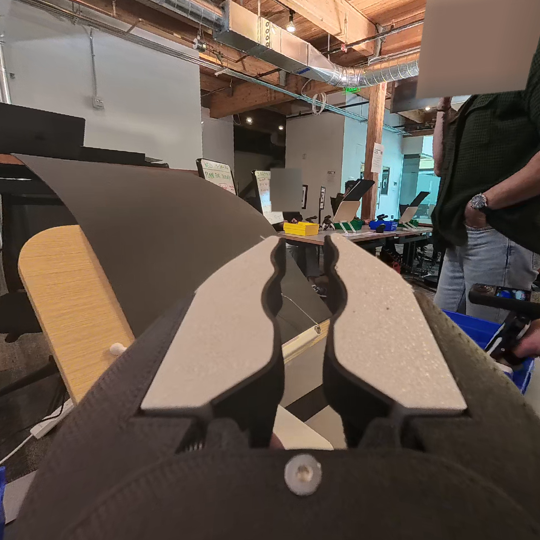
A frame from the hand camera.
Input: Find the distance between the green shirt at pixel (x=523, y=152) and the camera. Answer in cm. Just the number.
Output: 81.6
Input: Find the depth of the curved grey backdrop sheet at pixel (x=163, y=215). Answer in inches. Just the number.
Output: 17.0
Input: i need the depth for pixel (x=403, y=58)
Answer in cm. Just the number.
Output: 363.3
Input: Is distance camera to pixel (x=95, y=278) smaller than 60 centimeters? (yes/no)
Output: yes
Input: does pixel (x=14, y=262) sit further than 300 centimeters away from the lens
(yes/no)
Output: no
